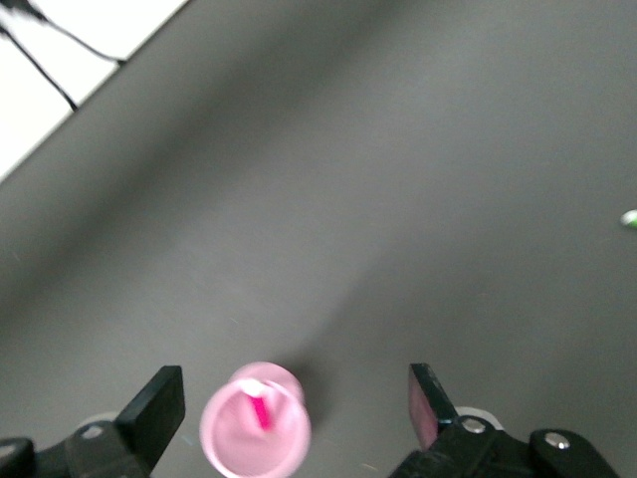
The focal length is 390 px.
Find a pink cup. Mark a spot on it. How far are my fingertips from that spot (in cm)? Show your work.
Where the fingertips would meet: at (297, 389), depth ≈ 16.4 cm
Pink cup: at (224, 440), depth ≈ 35.1 cm
Forward = object depth − fingertip depth = 35.1 − 16.4 = 18.7 cm
Right of the fingertips ≈ -7.9 cm
Down from the fingertips ≈ 11.8 cm
Distance = √(forward² + right² + down²) = √(18.7² + (-7.9)² + 11.8²) = 23.5 cm
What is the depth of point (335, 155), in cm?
47.5
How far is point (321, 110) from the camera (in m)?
0.48
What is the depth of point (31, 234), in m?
0.44
